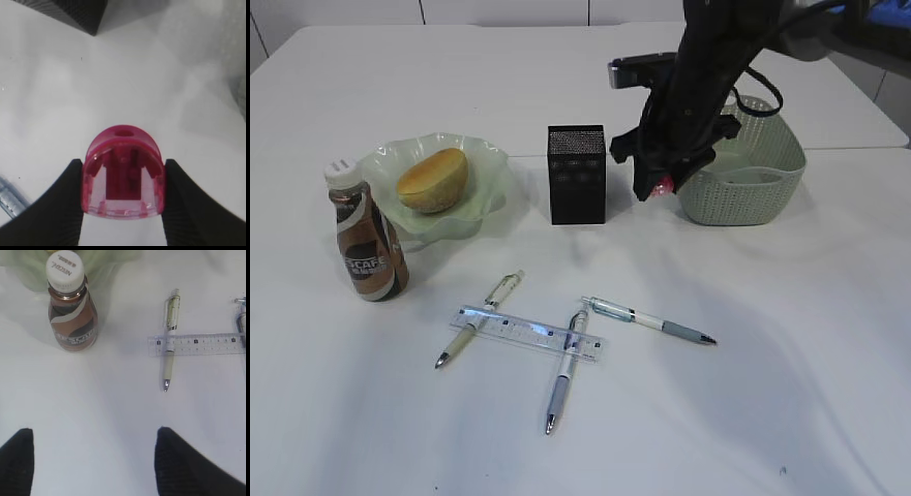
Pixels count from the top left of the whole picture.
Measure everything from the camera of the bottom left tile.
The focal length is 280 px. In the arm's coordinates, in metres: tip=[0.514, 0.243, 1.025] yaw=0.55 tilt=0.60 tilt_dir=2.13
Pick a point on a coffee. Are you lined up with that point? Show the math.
Coffee: at (70, 303)
Going straight down, the gripper lands at: (92, 442)
Offset right in the image ≈ -0.022 m
Offset up in the image ≈ 0.126 m
Image right, in the arm's axes = (cos(yaw), sin(yaw)) = (cos(0.55), sin(0.55)) = (0.853, 0.523)
Image up, in the arm's axes = (-sin(yaw), cos(yaw)) = (-0.523, 0.853)
Move = offset right × image right + offset up × image up = -0.022 × (0.853, 0.523) + 0.126 × (-0.523, 0.853) = (-0.085, 0.096) m
Target = tip + move = (0.514, 0.243) + (-0.085, 0.096) = (0.429, 0.339) m
Distance to move = √((-0.085)² + 0.096²) = 0.128 m
Lined up (within 0.02 m)? 0.128 ≥ 0.02, so no
